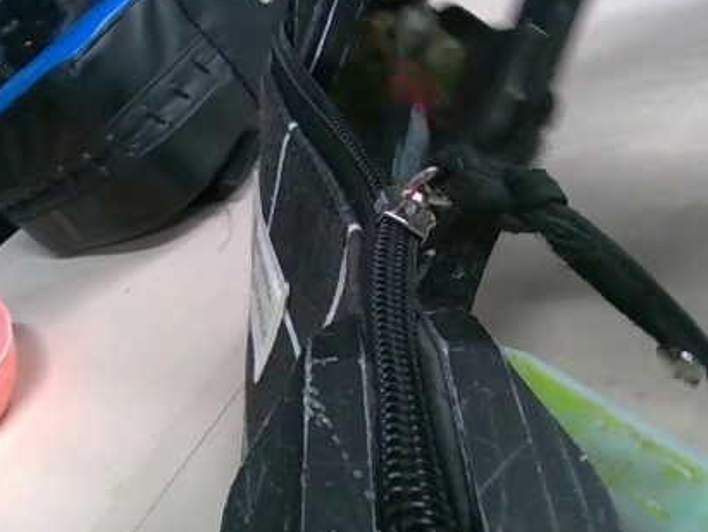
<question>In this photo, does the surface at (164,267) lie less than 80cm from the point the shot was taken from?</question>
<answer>Yes.</answer>
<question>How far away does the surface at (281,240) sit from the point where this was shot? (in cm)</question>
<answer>14.0cm.</answer>
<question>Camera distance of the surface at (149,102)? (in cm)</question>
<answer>38.5cm.</answer>
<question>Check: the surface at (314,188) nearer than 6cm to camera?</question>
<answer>No.</answer>
